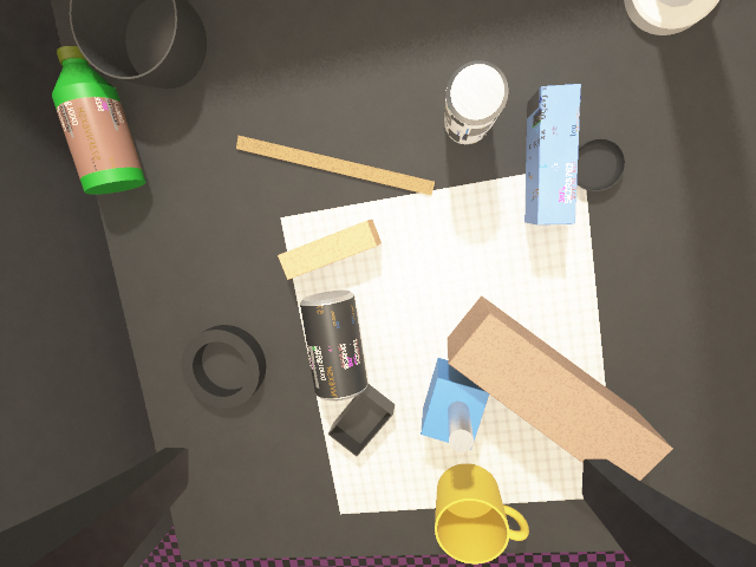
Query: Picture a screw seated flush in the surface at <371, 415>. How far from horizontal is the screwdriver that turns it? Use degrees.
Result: 90
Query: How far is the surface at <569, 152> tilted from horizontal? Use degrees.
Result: 0
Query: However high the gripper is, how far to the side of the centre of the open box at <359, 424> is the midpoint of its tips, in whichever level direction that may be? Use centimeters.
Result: 21.7
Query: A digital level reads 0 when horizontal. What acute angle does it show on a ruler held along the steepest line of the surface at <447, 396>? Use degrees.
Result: 1
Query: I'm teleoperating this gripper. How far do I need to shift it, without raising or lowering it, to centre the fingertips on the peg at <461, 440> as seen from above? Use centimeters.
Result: 16.2
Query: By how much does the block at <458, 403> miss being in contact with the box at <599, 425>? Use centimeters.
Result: 0.5
